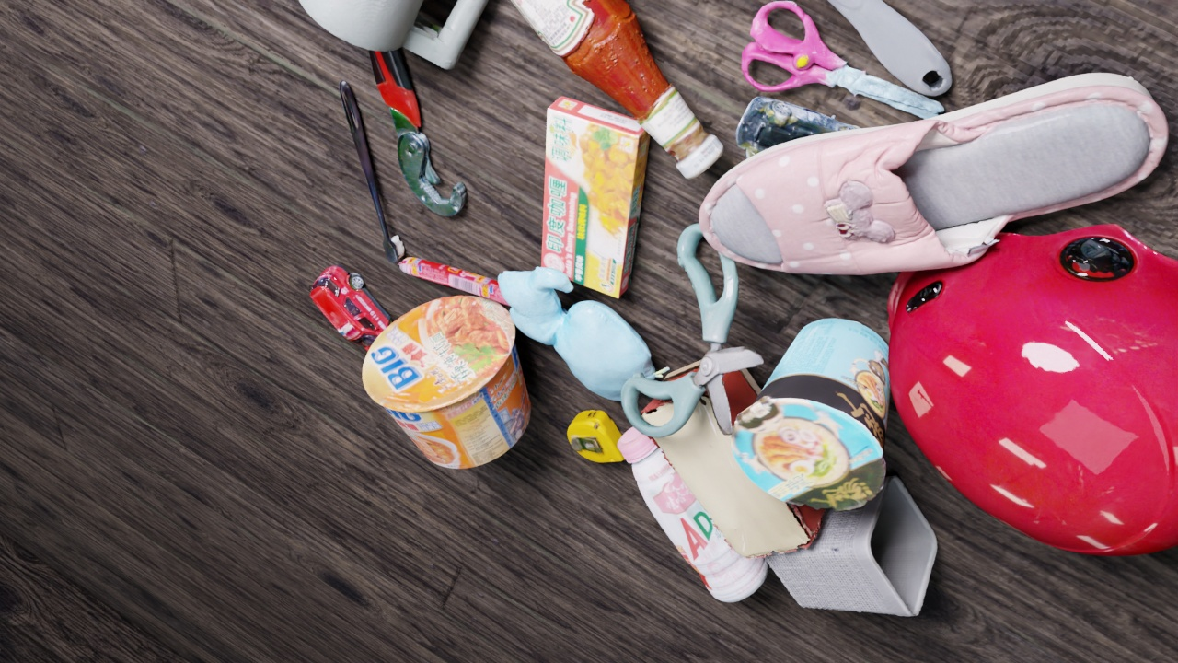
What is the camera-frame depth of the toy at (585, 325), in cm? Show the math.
Opposite edges: (503, 271), (628, 379)
Real size across the line of sight ≈ 14.8 cm
Apparent size = √((628 - 503)² + (379 - 271)²) = 165 px
Focal length ≈ 840 px
Distance from the camera = focal length · real size / apparent size = 840 · 14.8 / 165 = 75.3 cm
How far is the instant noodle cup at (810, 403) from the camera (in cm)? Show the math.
Opposite edges: (822, 318), (822, 508)
Real size across the line of sight ≈ 14.3 cm
Apparent size = 508 - 318 = 190 px
Distance from the camera = focal length · real size / apparent size = 840 · 14.3 / 190 = 63.2 cm
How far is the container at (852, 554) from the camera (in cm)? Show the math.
Opposite edges: (800, 606), (927, 521)
Real size across the line of sight ≈ 13.5 cm
Apparent size = √((927 - 800)² + (606 - 521)²) = 153 px
Distance from the camera = focal length · real size / apparent size = 840 · 13.5 / 153 = 74.1 cm
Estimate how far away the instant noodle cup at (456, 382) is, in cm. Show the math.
Opposite edges: (446, 296), (446, 468)
Real size across the line of sight ≈ 16.8 cm
Apparent size = 468 - 296 = 172 px
Distance from the camera = focal length · real size / apparent size = 840 · 16.8 / 172 = 82.0 cm
